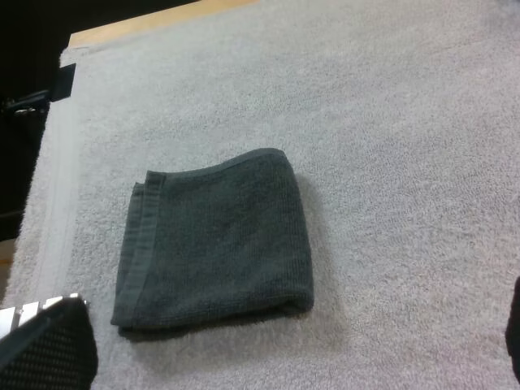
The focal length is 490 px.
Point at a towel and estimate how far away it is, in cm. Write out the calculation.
Position in the image: (215, 251)
Edges: (121, 252), (305, 228)
Size in pixels = sqrt((305 - 121)^2 + (252 - 228)^2) = 186 px
Physical size: about 14.3 cm
Depth = focal length * physical size / size in pixels = 490 * 14.3 / 186 = 37.7 cm
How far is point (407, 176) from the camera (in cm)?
40.3
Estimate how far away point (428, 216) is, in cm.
37.2
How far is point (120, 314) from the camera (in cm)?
33.0
